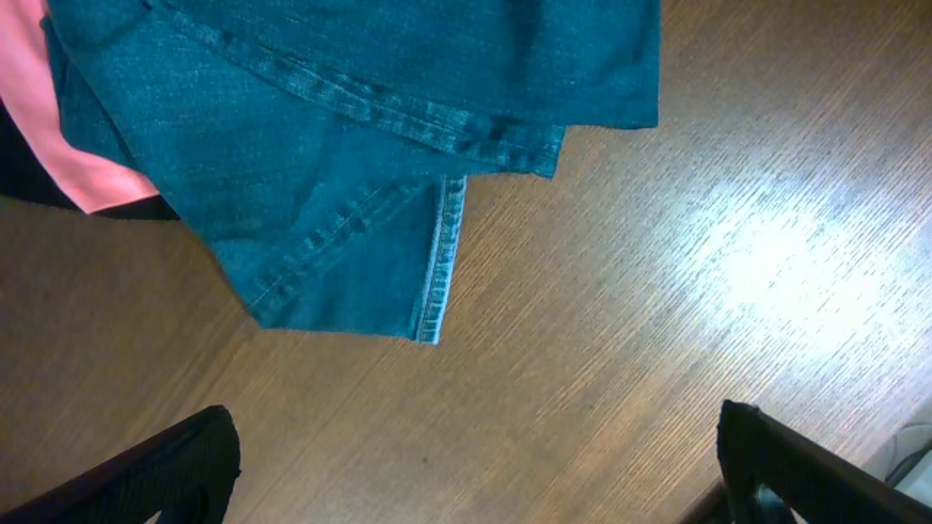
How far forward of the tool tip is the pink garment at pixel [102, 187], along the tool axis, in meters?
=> 0.158 meters
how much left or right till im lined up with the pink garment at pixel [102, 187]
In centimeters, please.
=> 18.3 centimeters to the left
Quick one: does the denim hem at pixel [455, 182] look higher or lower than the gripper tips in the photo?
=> higher
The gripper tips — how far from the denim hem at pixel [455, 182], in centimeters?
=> 19.8 centimeters
